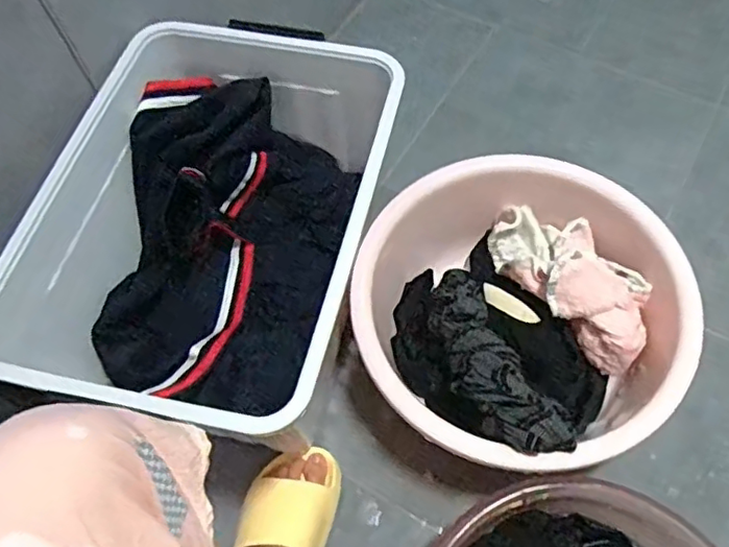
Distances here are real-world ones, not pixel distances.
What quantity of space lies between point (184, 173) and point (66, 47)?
17.7 cm

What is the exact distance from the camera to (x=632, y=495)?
633mm

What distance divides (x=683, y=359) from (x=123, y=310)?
630 millimetres

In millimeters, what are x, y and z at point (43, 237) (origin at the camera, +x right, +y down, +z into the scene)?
(-317, -36, 631)

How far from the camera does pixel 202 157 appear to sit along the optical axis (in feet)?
2.55

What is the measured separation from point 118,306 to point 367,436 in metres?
0.34

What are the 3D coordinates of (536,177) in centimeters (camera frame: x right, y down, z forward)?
(21.7, -12.0, 77.7)

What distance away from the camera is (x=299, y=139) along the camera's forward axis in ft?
2.66

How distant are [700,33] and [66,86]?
981 mm

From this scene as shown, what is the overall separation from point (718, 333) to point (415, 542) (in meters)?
0.47

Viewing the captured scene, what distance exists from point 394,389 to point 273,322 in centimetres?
18.7

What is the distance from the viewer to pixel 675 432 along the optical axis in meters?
0.76

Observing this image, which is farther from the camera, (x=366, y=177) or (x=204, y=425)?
(x=366, y=177)

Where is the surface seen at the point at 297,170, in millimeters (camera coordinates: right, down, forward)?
(-87, -135, 824)

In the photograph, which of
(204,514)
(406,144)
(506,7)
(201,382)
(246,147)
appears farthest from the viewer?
(506,7)

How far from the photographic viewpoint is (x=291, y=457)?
74.9 centimetres

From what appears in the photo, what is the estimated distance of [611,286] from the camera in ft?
2.34

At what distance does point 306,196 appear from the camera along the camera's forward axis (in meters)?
0.83

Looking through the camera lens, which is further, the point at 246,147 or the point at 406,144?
the point at 406,144

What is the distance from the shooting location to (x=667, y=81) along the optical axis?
39.90 inches

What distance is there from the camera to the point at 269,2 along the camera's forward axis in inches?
35.14

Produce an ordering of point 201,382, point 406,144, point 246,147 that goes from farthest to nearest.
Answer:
1. point 406,144
2. point 246,147
3. point 201,382

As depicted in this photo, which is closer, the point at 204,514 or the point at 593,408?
the point at 204,514
